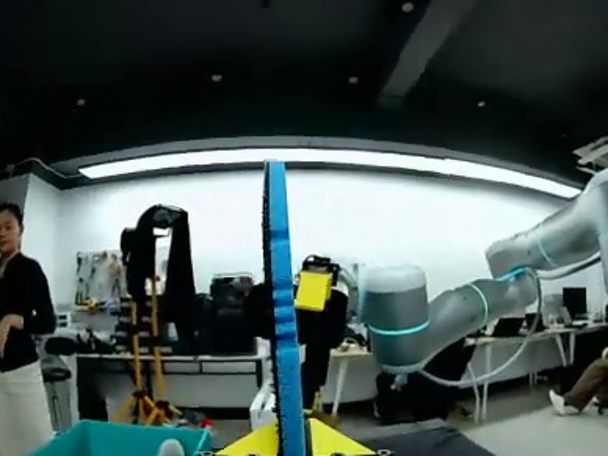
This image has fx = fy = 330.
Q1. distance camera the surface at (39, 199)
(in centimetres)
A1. Roughly 269 cm from the viewpoint.

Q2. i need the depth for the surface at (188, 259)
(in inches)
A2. Maybe 86 in.

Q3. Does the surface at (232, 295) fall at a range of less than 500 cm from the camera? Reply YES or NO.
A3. YES.

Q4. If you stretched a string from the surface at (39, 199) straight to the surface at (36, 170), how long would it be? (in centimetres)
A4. It comes to 33 cm.

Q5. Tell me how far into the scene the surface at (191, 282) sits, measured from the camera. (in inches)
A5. Depth: 84 in.

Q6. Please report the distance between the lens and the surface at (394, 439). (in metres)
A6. Roughly 0.75 m from the viewpoint.

